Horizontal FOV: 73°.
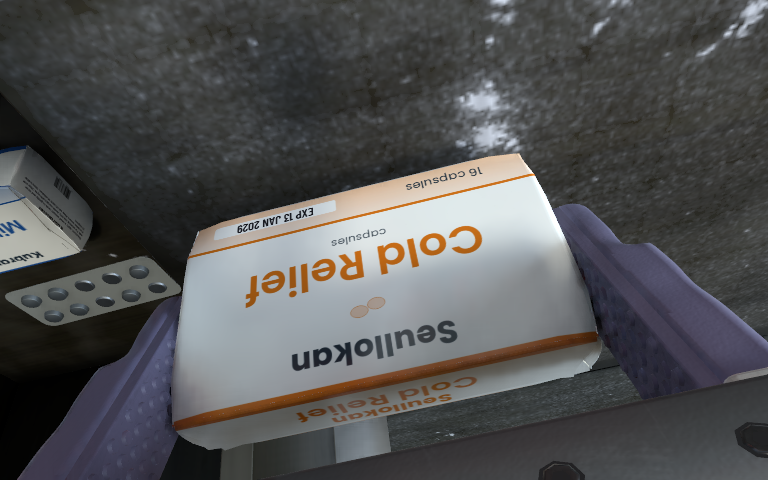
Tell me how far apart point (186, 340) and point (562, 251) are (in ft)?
0.315

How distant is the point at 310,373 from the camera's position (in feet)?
0.393

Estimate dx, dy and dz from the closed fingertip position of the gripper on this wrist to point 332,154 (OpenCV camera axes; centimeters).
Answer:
(-1.6, -4.3, 3.9)

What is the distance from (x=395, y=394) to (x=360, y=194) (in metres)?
0.058

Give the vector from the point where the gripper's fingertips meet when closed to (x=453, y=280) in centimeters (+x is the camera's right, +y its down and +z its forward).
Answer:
(2.0, -0.2, -2.5)

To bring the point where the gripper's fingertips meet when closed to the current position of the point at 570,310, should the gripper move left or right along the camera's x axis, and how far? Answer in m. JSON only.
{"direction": "right", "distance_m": 0.045}

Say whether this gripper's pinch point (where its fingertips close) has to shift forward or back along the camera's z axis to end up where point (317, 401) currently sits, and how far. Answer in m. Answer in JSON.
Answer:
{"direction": "back", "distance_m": 0.034}

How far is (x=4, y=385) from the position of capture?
0.463m

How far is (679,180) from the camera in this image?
0.227m

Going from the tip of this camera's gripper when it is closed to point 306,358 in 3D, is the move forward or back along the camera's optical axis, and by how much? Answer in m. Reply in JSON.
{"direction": "back", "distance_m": 0.030}

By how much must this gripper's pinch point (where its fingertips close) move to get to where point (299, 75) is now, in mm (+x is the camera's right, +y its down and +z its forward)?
(-23, -64, 13)

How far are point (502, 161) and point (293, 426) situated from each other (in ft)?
0.296

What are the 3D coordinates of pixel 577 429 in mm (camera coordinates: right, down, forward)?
(22, 22, 60)

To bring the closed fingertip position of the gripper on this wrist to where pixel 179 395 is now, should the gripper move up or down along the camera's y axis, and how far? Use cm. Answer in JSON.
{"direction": "down", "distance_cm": 2.5}

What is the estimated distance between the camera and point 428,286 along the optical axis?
12.7cm

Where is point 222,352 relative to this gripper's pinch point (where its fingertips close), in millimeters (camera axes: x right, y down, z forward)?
(-37, 16, -24)

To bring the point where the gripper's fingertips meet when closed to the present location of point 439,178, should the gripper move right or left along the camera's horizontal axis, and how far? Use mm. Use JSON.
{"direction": "right", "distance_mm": 19}

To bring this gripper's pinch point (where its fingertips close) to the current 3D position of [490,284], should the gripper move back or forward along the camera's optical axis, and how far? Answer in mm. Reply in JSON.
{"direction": "back", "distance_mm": 28}

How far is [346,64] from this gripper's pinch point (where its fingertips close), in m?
0.069

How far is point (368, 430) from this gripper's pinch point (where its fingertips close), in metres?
0.258
